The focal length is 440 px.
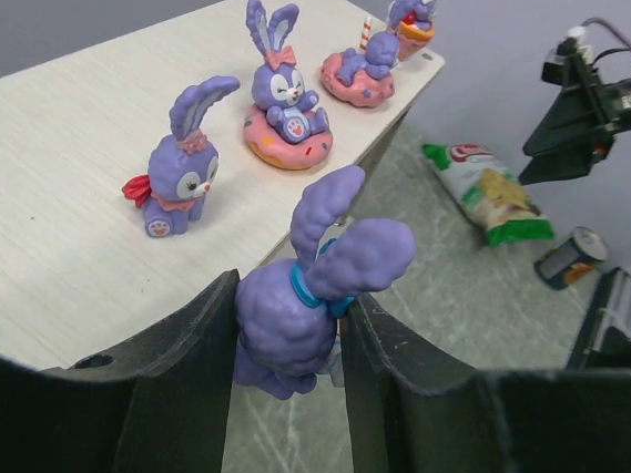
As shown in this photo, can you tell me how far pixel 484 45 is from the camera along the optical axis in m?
0.895

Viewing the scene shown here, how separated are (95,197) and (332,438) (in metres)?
0.434

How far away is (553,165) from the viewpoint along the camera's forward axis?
546 mm

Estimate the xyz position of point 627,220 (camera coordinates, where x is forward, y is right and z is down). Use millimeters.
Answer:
(888, 637, -32)

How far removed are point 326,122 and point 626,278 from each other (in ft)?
3.068

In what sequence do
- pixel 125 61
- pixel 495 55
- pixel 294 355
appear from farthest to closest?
pixel 495 55, pixel 125 61, pixel 294 355

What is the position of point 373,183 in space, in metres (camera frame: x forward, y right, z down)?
(0.861, 0.114, -0.105)

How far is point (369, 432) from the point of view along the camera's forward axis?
0.073 metres

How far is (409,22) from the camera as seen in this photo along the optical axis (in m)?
0.391

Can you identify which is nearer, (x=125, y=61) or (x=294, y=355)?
(x=294, y=355)

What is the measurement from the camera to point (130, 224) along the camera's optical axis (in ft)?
0.741

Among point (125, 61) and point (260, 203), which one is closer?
point (260, 203)

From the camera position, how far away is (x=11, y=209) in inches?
8.26

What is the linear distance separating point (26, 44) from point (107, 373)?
0.537 m

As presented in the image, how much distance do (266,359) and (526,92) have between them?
941 mm

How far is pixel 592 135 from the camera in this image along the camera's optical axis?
47.4 cm

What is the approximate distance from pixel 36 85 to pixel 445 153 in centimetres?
77.3

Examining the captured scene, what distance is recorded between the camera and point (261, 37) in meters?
0.259

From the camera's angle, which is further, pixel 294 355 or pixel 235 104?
pixel 235 104

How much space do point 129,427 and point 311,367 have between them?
0.268 ft

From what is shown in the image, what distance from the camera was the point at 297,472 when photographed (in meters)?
0.503

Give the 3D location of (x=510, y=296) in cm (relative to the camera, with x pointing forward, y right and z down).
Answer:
(78.9, 35.3, 10.8)

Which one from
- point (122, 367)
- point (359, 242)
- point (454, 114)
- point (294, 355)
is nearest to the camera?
point (122, 367)
